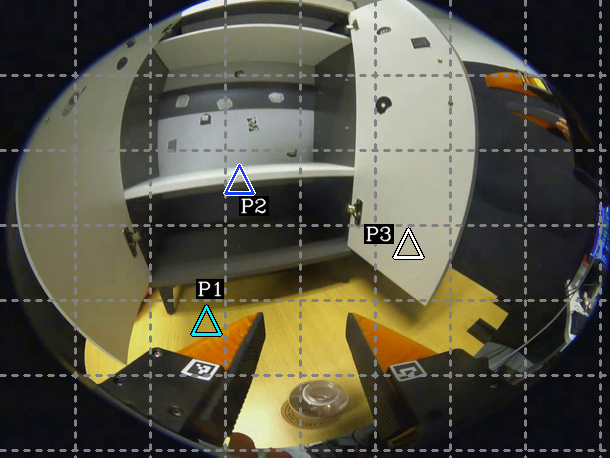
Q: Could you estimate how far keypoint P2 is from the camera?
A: around 30.5 cm
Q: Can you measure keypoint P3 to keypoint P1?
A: around 41.3 cm
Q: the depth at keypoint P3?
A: around 28.1 cm
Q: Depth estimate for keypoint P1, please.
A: around 34.4 cm
